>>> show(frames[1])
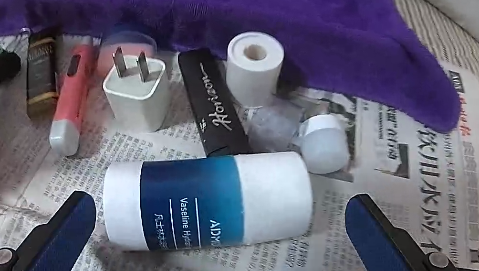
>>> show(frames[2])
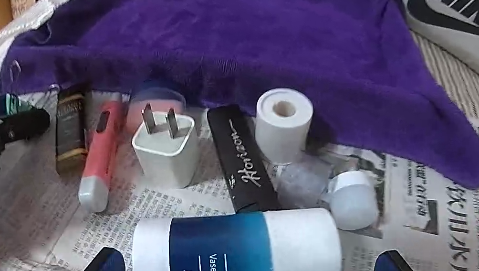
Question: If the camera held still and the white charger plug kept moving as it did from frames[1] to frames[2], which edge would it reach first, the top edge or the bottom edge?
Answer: the bottom edge

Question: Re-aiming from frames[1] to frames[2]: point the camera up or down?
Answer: up

